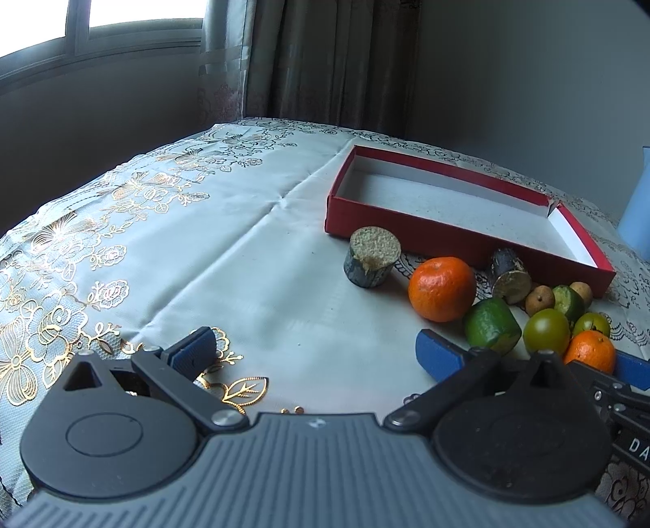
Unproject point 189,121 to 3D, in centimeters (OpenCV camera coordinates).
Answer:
(-36.3, -39.1, 75.0)

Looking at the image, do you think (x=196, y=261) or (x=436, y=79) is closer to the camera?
(x=196, y=261)

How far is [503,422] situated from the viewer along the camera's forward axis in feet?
0.168

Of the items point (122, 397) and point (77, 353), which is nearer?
point (122, 397)

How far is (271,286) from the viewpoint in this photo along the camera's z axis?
199 mm

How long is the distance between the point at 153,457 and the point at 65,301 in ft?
0.592

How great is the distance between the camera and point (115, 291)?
0.569 ft

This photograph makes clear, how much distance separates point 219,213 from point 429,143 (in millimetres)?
1195

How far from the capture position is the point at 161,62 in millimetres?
608

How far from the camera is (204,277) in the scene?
19.9 cm

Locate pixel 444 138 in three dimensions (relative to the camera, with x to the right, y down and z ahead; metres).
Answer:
(0.548, -0.514, 1.151)

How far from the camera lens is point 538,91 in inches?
30.82

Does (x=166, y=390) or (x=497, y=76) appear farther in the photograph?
(x=497, y=76)

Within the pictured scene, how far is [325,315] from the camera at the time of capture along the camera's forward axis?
181mm

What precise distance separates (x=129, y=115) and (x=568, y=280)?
0.928 metres

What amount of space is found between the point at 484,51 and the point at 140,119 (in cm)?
124.7

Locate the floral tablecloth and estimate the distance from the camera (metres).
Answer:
[183,263], 0.207 metres

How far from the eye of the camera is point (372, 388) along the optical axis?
0.459ft
